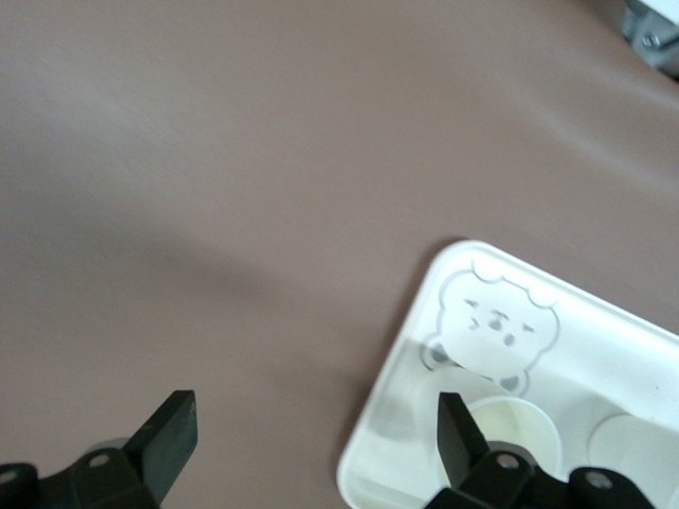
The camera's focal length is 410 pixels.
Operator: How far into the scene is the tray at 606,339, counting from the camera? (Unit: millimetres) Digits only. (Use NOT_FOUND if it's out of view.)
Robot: 322
